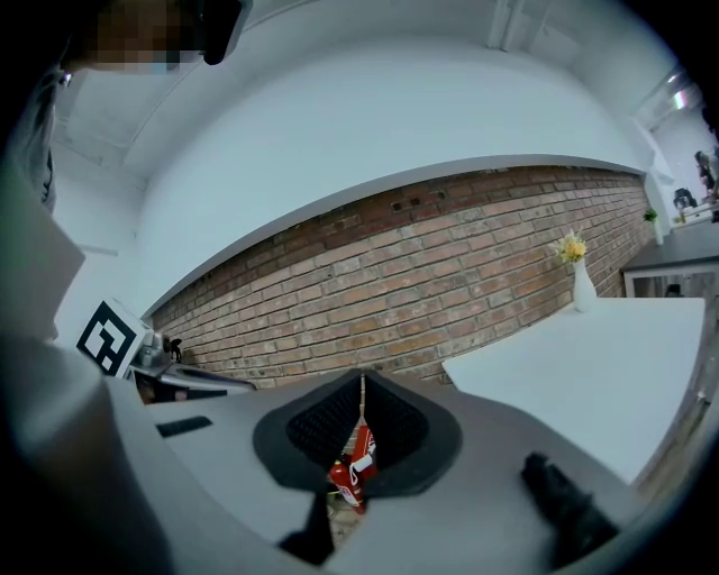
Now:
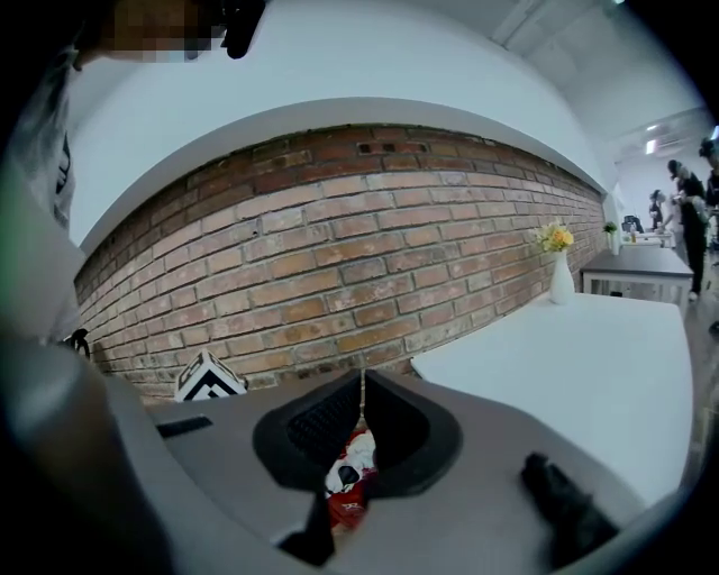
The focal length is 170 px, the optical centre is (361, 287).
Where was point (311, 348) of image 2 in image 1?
[369, 352]
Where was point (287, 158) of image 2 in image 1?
[344, 222]
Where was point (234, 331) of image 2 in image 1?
[316, 340]
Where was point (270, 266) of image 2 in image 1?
[341, 297]
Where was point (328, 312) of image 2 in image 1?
[380, 327]
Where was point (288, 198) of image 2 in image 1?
[348, 251]
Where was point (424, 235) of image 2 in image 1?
[447, 267]
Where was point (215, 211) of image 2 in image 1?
[299, 261]
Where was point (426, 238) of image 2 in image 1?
[449, 269]
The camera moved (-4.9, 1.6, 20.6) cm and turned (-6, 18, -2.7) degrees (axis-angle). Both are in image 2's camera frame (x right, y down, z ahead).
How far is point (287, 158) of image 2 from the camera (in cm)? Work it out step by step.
Match in image 1: (344, 222)
Lens distortion: too large to triangulate
Depth: about 39.2 cm
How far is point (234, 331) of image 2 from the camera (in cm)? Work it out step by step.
Match in image 1: (316, 340)
Lens distortion: too large to triangulate
Depth: about 40.0 cm
